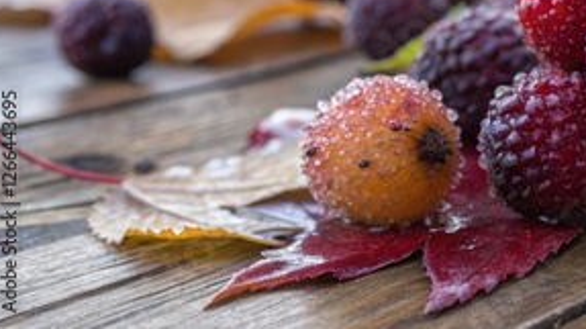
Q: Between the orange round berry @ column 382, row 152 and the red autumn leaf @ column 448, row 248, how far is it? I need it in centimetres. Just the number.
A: 1.6
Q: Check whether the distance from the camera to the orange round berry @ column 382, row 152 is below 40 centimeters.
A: yes
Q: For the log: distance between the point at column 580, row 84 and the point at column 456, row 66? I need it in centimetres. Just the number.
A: 3.2
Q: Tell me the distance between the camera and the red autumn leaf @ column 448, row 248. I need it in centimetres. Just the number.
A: 22.2
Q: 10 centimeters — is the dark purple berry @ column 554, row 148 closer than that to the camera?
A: no
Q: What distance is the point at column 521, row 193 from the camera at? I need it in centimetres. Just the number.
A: 22.4
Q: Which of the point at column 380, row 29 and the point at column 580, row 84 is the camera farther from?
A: point at column 380, row 29
